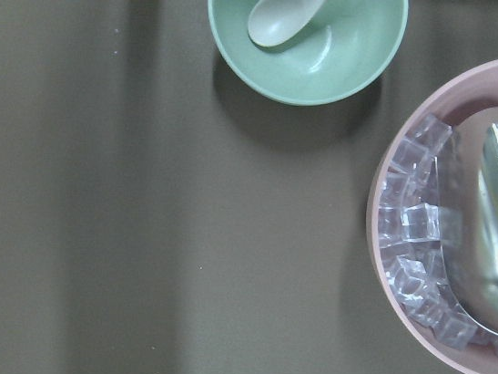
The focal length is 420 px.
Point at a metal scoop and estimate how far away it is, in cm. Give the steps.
Pixel: (492, 161)
Opposite edges: (491, 108), (491, 331)
Apparent size = 331 - 108 = 223 px
Real size ~ 14.4 cm
Depth = focal length * real size / apparent size = 420 * 14.4 / 223 = 27.1 cm
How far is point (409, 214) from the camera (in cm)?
28.9
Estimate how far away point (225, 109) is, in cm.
33.7
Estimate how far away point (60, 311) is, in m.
0.34
